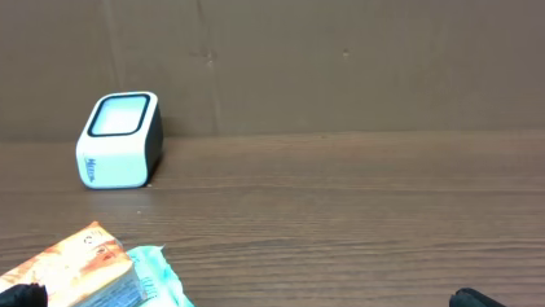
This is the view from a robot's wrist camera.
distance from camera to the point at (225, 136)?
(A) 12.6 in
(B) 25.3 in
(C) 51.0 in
(B) 25.3 in
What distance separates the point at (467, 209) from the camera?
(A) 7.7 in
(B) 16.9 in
(B) 16.9 in
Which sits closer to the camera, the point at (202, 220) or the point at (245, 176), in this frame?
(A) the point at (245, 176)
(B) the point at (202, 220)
(B) the point at (202, 220)
